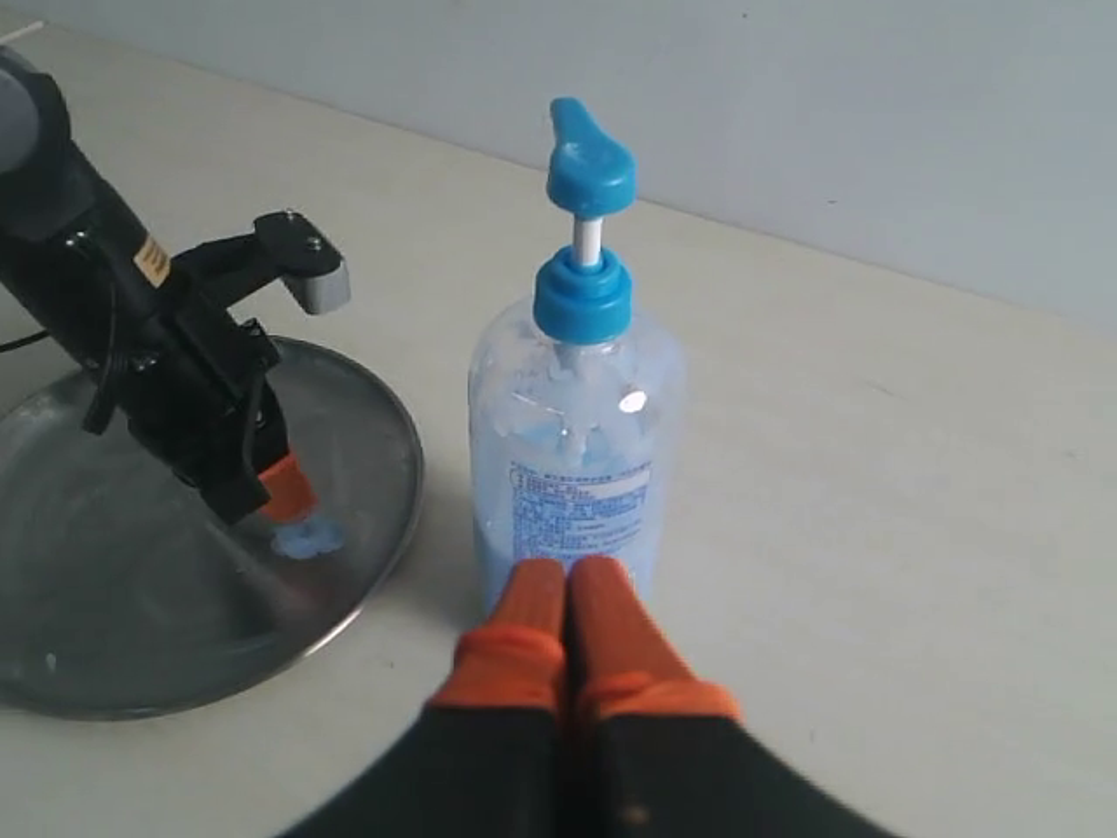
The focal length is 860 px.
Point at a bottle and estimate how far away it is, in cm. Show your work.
Location: (576, 376)
Edge pixels: (474, 355), (679, 347)
Apparent size = sqrt((679 - 474)^2 + (355 - 347)^2) = 205 px
Physical size: about 8.0 cm
Distance from the camera = focal length * physical size / apparent size = 860 * 8.0 / 205 = 33.6 cm
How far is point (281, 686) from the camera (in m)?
0.419
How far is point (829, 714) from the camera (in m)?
0.419
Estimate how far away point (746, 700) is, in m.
0.422
